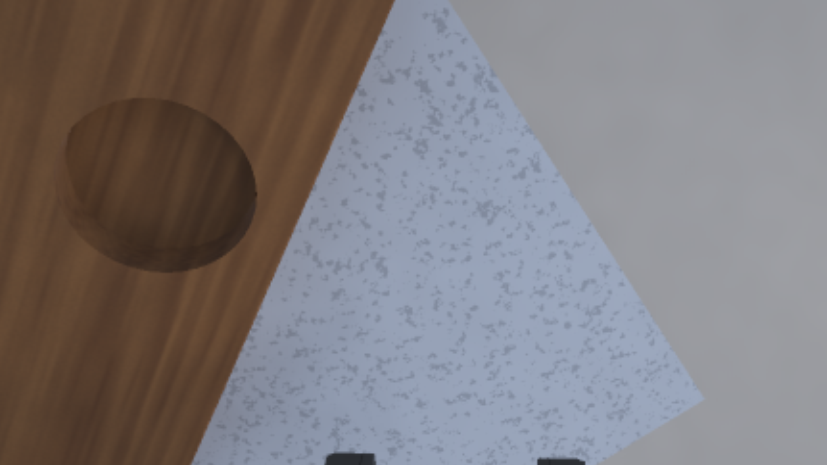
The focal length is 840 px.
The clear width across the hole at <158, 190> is 37 millimetres.
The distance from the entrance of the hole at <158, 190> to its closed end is 11 millimetres.
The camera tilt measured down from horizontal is 62 deg.
